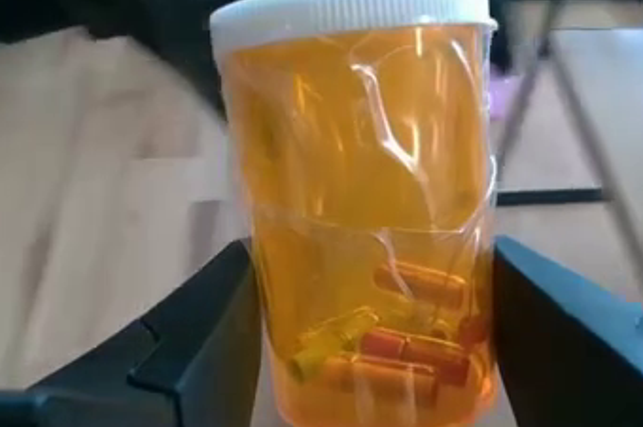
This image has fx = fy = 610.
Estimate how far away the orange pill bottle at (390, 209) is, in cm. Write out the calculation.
Real span ≈ 3.6 cm
Edge pixels: (253, 227), (489, 197)
Apparent span = √((489 - 253)² + (227 - 197)²) = 238 px
Distance = focal length · real span / apparent span = 610 · 3.6 / 238 = 9.2 cm
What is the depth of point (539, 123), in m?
0.47
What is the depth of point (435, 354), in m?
0.09
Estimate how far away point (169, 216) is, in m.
0.41
